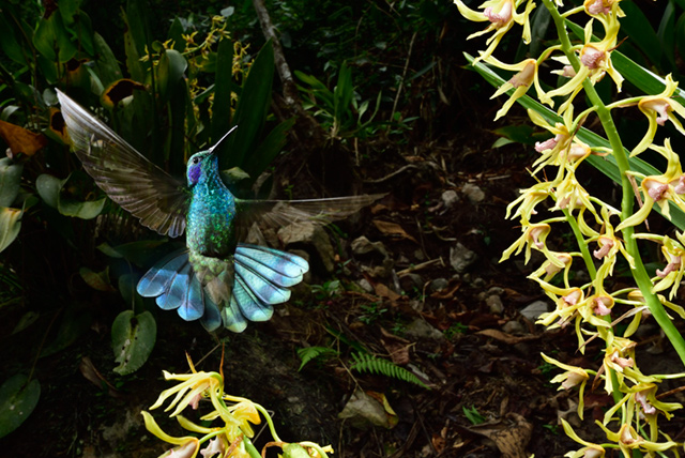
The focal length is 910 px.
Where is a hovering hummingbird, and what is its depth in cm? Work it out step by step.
Position in the image: (204, 222)
Opposite edges: (57, 93), (288, 289)
Size in the image = sqrt((288 - 57)**2 + (289 - 93)**2) = 303 px
True size ~ 12.2 cm
Distance = focal length * true size / size in the image = 910 * 12.2 / 303 = 36.6 cm
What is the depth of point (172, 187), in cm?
38.5
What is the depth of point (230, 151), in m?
0.525
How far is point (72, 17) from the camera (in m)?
0.524
